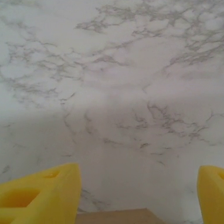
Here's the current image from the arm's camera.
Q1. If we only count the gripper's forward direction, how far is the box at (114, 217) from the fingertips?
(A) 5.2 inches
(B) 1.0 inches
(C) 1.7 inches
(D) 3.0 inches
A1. (A)

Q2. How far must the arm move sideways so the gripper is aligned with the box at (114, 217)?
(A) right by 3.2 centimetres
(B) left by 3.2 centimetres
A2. (B)

